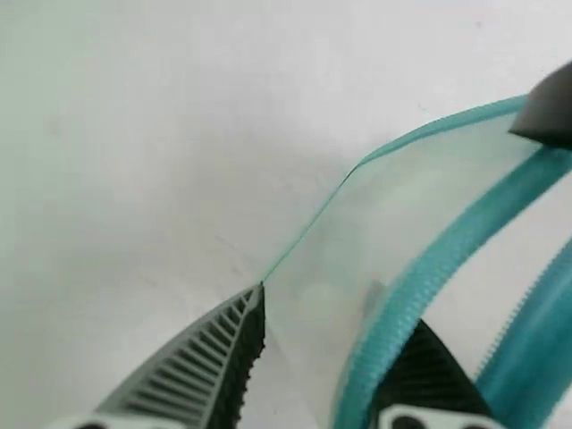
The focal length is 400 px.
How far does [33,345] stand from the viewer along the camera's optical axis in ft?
1.038

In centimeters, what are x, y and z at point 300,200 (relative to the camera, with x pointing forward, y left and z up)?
(30.4, -1.2, 1.2)

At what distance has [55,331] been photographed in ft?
1.037

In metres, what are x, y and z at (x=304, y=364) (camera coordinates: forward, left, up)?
(0.267, -0.013, -0.098)

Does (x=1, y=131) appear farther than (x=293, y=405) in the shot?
Yes

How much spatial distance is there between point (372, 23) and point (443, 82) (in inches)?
2.95

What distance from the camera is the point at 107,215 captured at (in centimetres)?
32.8

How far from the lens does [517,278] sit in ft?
0.885

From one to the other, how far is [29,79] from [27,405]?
0.911 feet

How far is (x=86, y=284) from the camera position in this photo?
32.0 cm

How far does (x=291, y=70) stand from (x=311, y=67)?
0.63 inches

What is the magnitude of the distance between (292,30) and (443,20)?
0.118 metres

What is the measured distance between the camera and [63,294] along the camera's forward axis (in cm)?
32.1

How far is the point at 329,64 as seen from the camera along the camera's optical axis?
1.054ft

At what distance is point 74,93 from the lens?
0.355m

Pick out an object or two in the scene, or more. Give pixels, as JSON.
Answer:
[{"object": "pouch", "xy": [358, 241]}]
